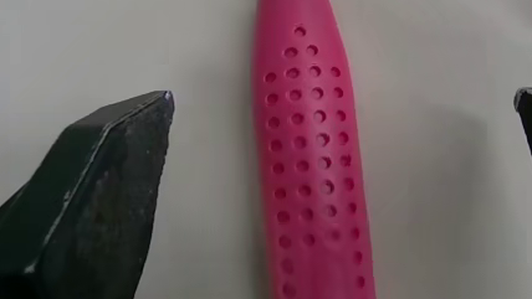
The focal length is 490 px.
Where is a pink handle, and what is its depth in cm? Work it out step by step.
Position in the image: (307, 134)
Edge pixels: (262, 186), (362, 177)
Span in pixels = sqrt((362 - 262)^2 + (186 - 177)^2) = 100 px
True span ≈ 2.0 cm
Distance = focal length * true span / span in pixels = 490 * 2.0 / 100 = 9.8 cm
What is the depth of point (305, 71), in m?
0.097
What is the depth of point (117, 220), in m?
0.069
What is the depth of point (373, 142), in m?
0.107
